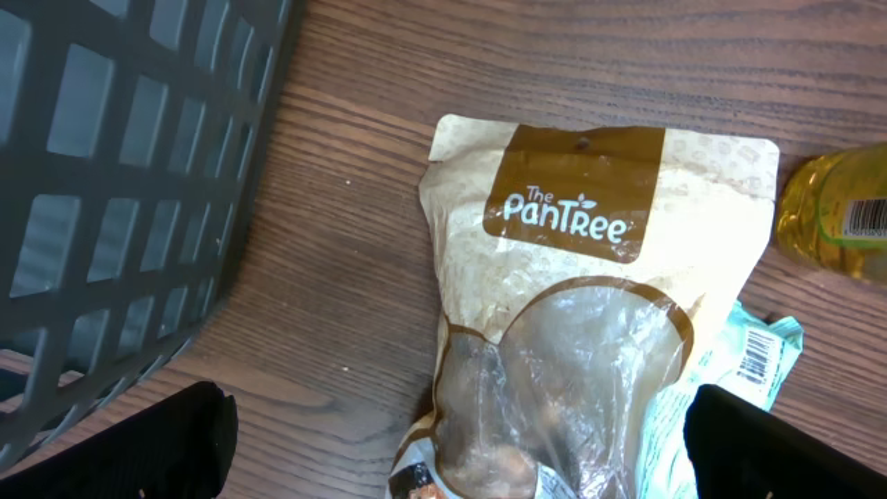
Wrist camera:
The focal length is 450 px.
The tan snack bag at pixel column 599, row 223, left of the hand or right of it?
It's right for the tan snack bag.
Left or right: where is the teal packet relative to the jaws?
That's right.
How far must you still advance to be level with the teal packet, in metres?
About 0.100 m, forward only.
